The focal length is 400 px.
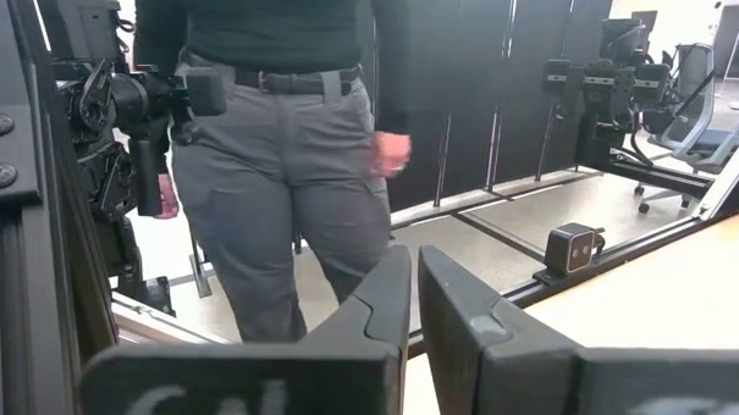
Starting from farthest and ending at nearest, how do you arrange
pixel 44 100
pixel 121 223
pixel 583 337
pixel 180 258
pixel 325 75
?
pixel 180 258, pixel 325 75, pixel 121 223, pixel 583 337, pixel 44 100

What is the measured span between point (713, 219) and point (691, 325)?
1.194 ft

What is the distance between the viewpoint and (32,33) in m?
0.148

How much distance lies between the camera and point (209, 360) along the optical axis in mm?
35

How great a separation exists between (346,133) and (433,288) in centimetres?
58.1

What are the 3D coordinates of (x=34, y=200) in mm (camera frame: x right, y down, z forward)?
(-105, -2, 124)

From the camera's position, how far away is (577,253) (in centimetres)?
45.0

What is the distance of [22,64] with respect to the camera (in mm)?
139

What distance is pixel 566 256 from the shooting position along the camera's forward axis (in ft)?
1.459

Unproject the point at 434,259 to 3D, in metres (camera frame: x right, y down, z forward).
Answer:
(0.015, 0.012, 0.095)

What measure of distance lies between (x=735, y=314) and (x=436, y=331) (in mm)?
447

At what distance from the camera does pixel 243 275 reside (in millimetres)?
710

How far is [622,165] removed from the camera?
2.859ft

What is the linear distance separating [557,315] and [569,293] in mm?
49

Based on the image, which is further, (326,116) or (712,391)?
(326,116)

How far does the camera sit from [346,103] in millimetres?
634

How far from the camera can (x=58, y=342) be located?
109 millimetres

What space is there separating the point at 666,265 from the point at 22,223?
0.575 meters

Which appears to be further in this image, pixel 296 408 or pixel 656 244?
pixel 656 244

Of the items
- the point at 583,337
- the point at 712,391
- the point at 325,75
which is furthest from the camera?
the point at 325,75

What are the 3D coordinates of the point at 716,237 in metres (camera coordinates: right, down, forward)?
(0.474, 0.041, 0.533)

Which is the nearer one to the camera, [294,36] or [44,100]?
[44,100]

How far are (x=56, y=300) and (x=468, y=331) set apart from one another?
118 millimetres
